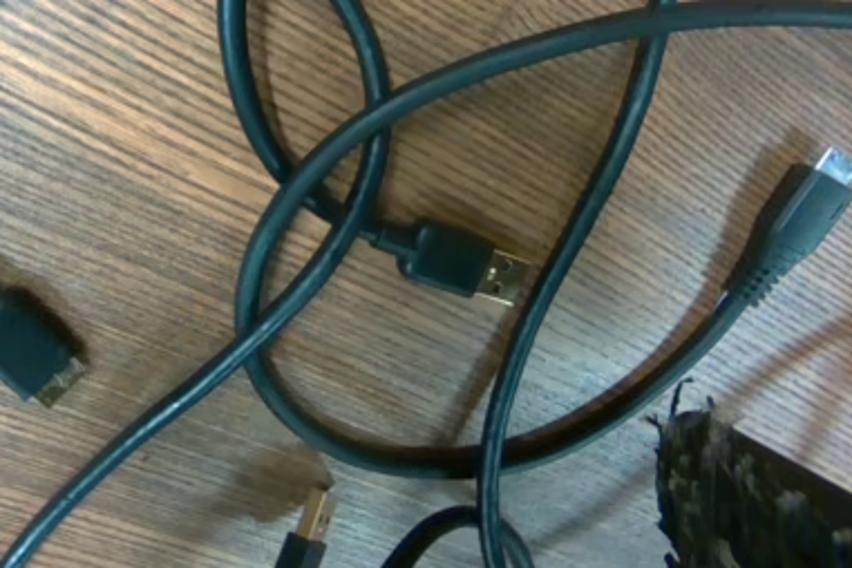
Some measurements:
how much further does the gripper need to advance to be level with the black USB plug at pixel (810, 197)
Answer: 9.1 centimetres
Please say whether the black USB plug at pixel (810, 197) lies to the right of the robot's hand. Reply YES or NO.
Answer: YES
